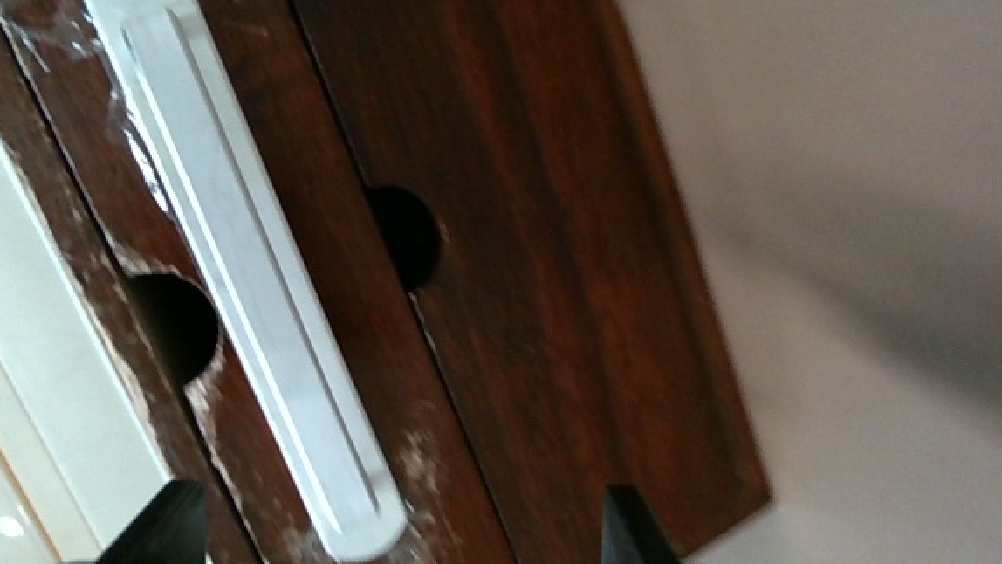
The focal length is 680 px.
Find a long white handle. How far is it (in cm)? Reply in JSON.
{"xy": [243, 250], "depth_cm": 20.7}
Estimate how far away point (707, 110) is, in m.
0.241
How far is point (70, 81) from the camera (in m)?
0.202
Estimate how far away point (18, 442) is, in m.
0.209
